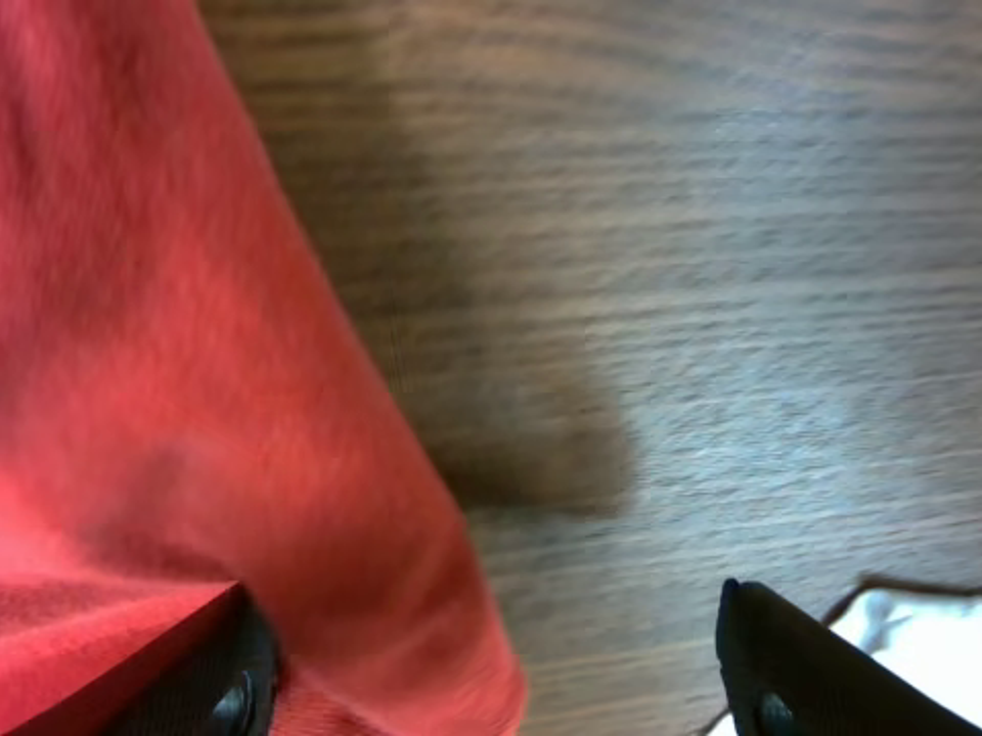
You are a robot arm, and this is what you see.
Q1. how far is the red fabric at <140, 442> off the gripper line vertically in the hand cam
Use a full sentence.
A1. In the wrist camera image, the vertical offset of the red fabric at <140, 442> from the gripper's pointing line is 0.028 m up.

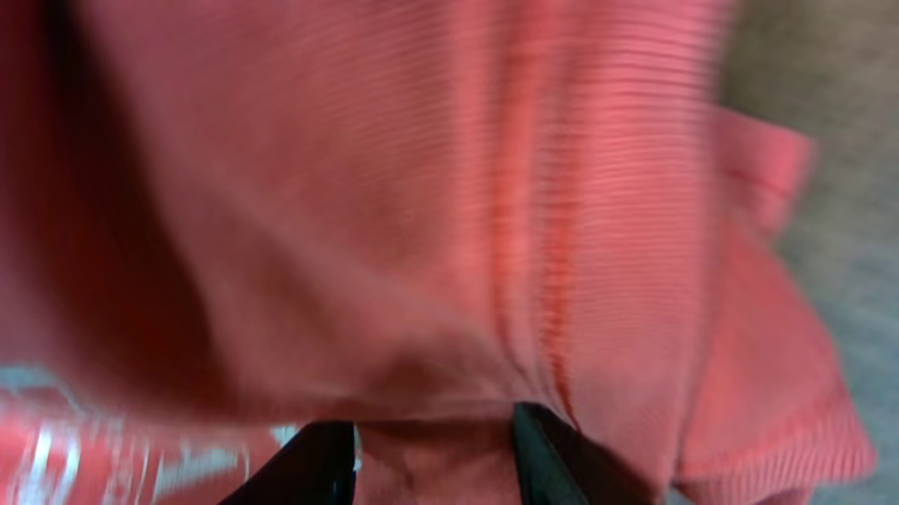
Q2. how far is the red fabric at <395, 216> off the gripper line vertically in the hand cam
Use a full sentence.
A2. In the wrist camera image, the vertical offset of the red fabric at <395, 216> from the gripper's pointing line is 0.037 m up.

